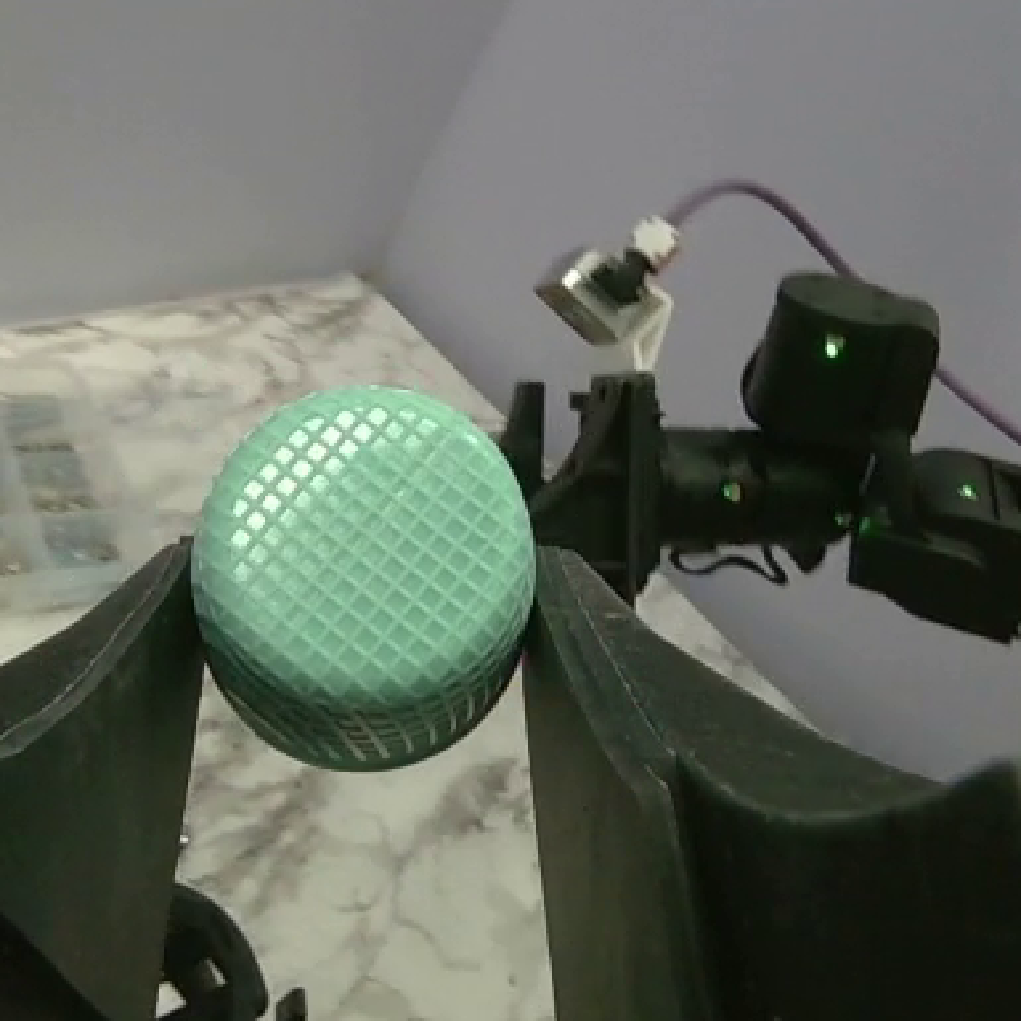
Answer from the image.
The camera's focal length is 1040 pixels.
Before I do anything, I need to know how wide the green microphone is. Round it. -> 4 centimeters.
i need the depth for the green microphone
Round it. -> 12 centimeters.
